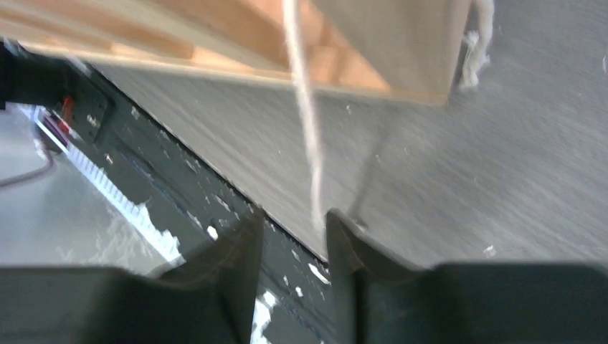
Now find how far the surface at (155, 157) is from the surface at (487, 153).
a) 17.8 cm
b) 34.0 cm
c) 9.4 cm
b)
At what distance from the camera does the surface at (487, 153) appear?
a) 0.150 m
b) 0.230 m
b)
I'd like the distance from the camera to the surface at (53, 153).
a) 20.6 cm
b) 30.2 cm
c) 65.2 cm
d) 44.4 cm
d)
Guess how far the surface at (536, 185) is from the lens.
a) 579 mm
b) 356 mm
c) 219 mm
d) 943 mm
c)
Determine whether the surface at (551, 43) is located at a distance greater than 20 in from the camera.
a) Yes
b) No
b)
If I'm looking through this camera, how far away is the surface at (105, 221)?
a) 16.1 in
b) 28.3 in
a)
